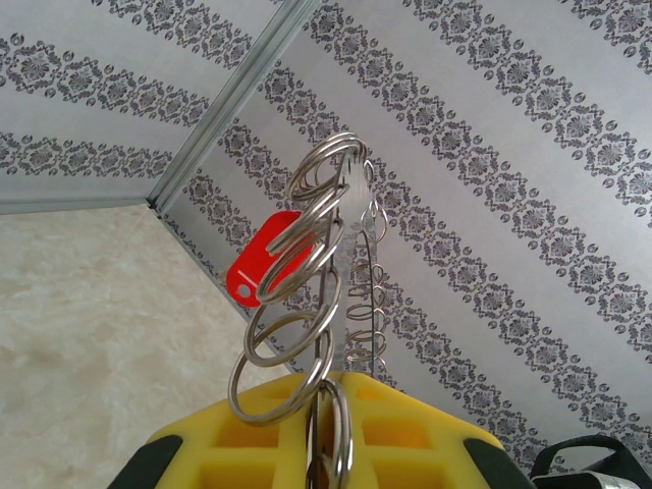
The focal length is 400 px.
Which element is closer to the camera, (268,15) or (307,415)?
(307,415)

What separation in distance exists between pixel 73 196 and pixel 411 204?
0.57 m

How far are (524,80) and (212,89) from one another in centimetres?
52.5

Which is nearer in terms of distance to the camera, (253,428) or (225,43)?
(253,428)

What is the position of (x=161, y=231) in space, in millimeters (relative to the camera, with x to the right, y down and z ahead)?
(-302, -31, 765)

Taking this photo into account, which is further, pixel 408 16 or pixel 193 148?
pixel 193 148

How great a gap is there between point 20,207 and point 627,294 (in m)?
0.91

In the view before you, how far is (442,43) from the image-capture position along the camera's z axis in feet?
2.07

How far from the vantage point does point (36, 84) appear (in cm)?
48.8

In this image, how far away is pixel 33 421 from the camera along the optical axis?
0.40 metres

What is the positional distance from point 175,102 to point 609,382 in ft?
2.77

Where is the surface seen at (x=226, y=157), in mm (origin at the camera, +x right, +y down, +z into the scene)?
(-186, -182, 805)

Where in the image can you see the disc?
[351, 234]

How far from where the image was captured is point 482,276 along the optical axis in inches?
26.11

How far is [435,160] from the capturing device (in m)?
0.66

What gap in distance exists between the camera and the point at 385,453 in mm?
60

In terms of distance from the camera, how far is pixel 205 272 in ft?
2.67

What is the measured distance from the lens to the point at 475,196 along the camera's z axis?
648 millimetres
